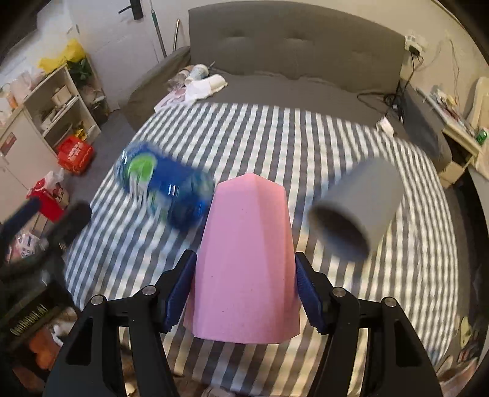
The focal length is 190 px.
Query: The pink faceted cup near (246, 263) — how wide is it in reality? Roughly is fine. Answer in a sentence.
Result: The span of the pink faceted cup near (246, 263) from edge to edge is 6 cm.
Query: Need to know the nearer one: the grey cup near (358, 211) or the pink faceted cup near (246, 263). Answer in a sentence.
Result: Comparing the grey cup near (358, 211) with the pink faceted cup near (246, 263), the nearer to the camera is the pink faceted cup.
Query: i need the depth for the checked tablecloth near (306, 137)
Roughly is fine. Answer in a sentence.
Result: The camera is separated from the checked tablecloth near (306, 137) by 25 cm.
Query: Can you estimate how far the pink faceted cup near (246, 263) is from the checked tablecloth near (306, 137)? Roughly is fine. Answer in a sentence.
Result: Measured in 3D, the distance from the checked tablecloth near (306, 137) to the pink faceted cup near (246, 263) is 23 cm.
